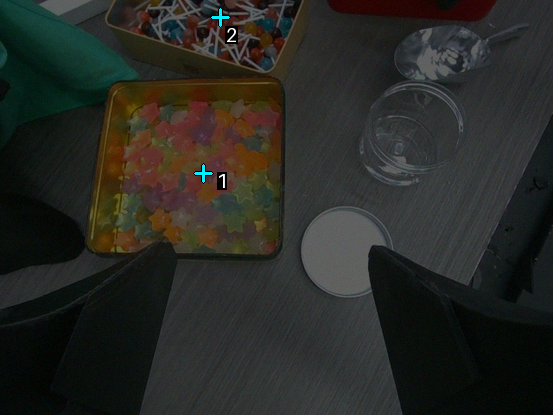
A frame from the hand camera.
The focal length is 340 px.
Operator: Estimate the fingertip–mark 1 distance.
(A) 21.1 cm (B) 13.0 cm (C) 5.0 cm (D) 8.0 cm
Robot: (A)
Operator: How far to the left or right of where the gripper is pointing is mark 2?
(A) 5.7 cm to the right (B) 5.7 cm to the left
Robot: (B)
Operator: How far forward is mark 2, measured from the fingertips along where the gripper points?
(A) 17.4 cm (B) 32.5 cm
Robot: (B)
